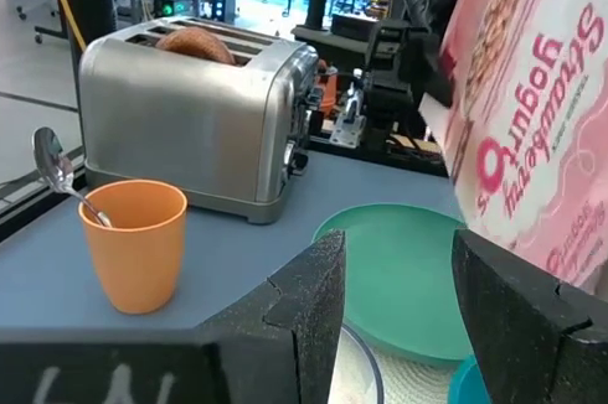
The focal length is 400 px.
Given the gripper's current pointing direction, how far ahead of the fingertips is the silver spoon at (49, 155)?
Estimated 0.184 metres.
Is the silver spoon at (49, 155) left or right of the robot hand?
Left, no doubt.
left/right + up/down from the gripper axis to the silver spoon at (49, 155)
Move 0.242 metres left and 0.024 metres down.
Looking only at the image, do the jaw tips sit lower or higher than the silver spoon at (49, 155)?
In the image, the jaw tips appear lower than the silver spoon at (49, 155).
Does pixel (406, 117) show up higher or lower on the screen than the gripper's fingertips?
In the image, pixel (406, 117) appears higher than the gripper's fingertips.
